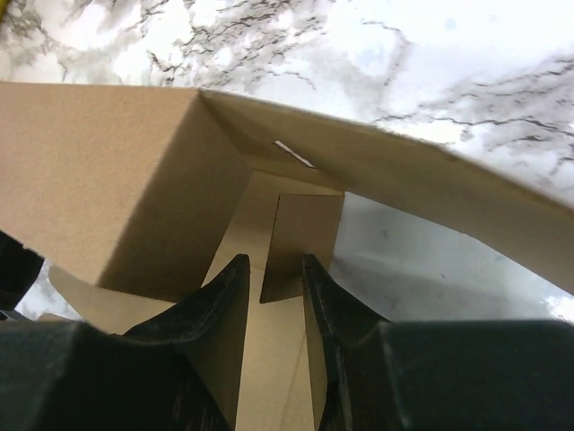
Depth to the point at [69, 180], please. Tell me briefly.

The z-distance from the camera to the point at [69, 180] is 10.2 cm.

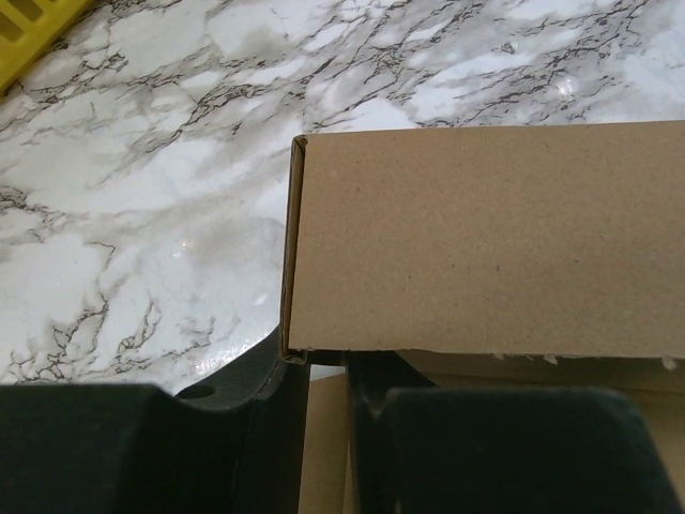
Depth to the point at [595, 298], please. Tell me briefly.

The z-distance from the camera to the point at [595, 298] is 8.0 cm.

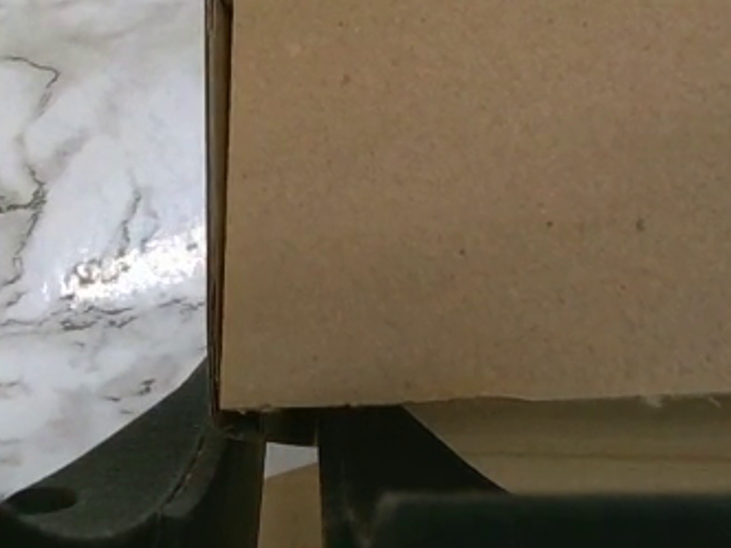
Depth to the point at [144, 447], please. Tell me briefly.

The z-distance from the camera to the point at [144, 447] is 9.0 cm.

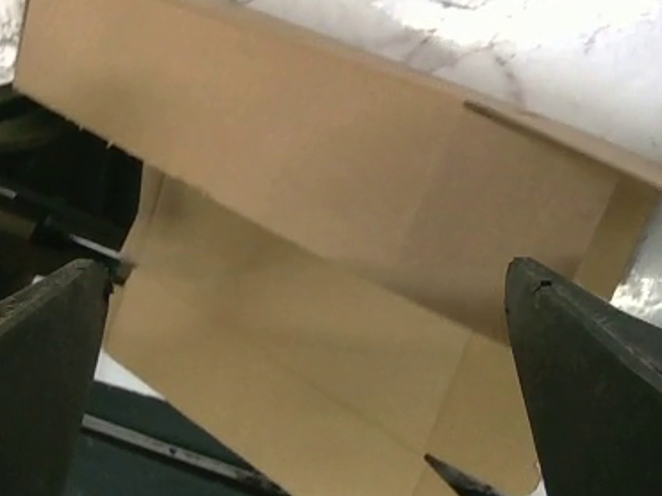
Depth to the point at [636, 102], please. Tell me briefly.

The z-distance from the camera to the point at [636, 102] is 22.4 cm.

